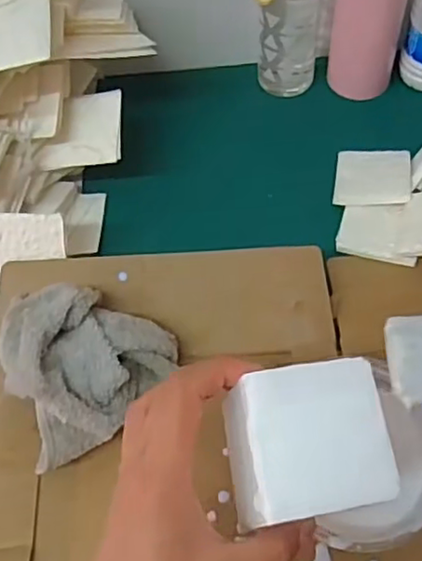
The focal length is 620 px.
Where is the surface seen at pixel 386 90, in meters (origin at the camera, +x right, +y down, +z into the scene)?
(0.186, -0.201, 0.635)

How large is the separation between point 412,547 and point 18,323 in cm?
29.5

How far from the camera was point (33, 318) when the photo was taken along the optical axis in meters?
0.437

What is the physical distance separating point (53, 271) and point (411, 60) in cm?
41.0

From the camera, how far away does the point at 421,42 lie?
0.576 metres

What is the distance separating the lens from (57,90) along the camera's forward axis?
52.8 centimetres

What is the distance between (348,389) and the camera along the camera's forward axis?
30.6 centimetres

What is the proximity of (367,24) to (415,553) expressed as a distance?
1.456 ft

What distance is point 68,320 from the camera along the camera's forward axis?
0.444 meters

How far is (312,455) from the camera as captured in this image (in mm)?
291

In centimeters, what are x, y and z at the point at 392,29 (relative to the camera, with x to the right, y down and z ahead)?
(17.3, -24.0, 56.4)

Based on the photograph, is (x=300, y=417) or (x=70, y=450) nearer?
(x=300, y=417)

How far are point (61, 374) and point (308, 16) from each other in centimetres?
38.5

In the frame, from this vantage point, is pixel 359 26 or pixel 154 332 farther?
pixel 359 26

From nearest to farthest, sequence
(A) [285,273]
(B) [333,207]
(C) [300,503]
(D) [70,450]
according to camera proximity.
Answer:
(C) [300,503], (D) [70,450], (A) [285,273], (B) [333,207]

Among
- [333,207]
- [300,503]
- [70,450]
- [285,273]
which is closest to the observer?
[300,503]

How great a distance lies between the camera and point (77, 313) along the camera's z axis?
44.7cm

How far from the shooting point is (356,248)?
53.3 cm

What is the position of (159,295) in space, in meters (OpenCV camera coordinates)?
(-0.040, 0.011, 0.502)

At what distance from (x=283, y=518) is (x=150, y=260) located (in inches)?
10.42

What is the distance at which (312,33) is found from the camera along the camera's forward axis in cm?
58.1

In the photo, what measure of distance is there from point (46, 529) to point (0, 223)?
22.4 cm

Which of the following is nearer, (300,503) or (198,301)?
(300,503)
